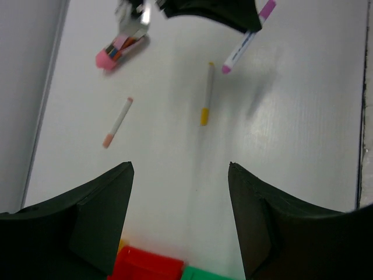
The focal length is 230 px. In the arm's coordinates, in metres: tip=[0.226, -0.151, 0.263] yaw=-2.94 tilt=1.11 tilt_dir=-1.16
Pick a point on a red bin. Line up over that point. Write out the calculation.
Red bin: pixel (146, 265)
Spot straight below the gripper: (245, 178)
Gap right in the picture ≈ -0.161 m
Gap up in the picture ≈ -0.141 m
Picture right, in the arm's axes = (cos(yaw), sin(yaw)) = (cos(-2.94), sin(-2.94)) = (-0.980, -0.200)
Picture up, in the arm's axes = (-sin(yaw), cos(yaw)) = (0.200, -0.980)
Move = gap right × picture right + gap up × picture up = -0.161 × (-0.980, -0.200) + (-0.141) × (0.200, -0.980) = (0.130, 0.170) m
Target = tip + move = (0.226, -0.151) + (0.130, 0.170) = (0.356, 0.019) m
Length of the move = √(0.130² + 0.170²) = 0.214 m
Lined up before moving (within 0.02 m)? 0.214 ≥ 0.02, so no
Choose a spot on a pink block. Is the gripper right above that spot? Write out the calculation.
Pink block: pixel (118, 46)
Spot straight below the gripper: (245, 178)
Gap right in the picture ≈ -0.243 m
Gap up in the picture ≈ 0.284 m
Picture right, in the arm's axes = (cos(yaw), sin(yaw)) = (cos(-2.94), sin(-2.94)) = (-0.980, -0.200)
Picture up, in the arm's axes = (-sin(yaw), cos(yaw)) = (0.200, -0.980)
Move = gap right × picture right + gap up × picture up = -0.243 × (-0.980, -0.200) + 0.284 × (0.200, -0.980) = (0.295, -0.230) m
Target = tip + move = (0.226, -0.151) + (0.295, -0.230) = (0.521, -0.381) m
Length of the move = √(0.295² + (-0.230)²) = 0.374 m
Lined up (within 0.02 m)? 0.374 ≥ 0.02, so no
